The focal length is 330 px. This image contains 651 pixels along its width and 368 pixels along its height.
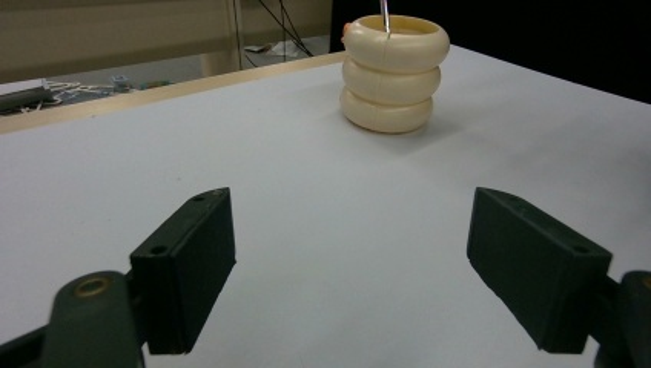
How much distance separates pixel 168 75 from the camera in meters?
1.899

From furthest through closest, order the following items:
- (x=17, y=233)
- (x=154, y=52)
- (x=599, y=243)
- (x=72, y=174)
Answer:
1. (x=154, y=52)
2. (x=72, y=174)
3. (x=599, y=243)
4. (x=17, y=233)

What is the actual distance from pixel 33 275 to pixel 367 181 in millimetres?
240

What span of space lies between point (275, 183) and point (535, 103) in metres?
0.371

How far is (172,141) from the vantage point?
32.5 cm

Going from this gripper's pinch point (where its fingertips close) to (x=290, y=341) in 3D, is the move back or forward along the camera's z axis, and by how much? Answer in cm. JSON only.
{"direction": "forward", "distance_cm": 6.4}

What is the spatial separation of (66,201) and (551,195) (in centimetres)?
39.6

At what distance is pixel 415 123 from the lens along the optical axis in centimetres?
34.5

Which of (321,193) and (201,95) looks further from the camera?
(201,95)

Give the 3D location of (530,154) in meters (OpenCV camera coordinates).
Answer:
(0.210, -0.031, 0.339)

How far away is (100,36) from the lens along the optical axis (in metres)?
1.228

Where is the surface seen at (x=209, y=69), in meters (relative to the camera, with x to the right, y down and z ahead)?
(-0.668, -0.660, 1.912)

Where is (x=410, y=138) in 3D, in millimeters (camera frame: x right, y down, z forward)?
(90, -48, 351)

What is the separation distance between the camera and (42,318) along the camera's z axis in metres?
0.180

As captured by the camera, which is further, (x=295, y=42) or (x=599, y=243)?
(x=295, y=42)

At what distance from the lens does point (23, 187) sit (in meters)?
0.260

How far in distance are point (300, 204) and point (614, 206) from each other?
0.266 meters

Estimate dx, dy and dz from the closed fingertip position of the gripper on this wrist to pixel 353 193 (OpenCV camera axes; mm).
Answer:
(14, 1, 163)

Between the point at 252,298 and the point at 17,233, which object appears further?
the point at 17,233

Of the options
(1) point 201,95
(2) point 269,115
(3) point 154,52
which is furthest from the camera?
(3) point 154,52

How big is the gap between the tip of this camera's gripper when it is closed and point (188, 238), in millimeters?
58

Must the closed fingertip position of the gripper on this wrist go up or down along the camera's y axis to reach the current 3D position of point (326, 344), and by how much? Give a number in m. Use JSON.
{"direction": "down", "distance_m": 0.078}

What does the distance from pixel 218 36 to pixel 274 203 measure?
4.937 ft

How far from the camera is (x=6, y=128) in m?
0.353

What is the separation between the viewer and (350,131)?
35.9cm

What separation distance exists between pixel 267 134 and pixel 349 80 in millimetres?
100

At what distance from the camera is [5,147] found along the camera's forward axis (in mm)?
302
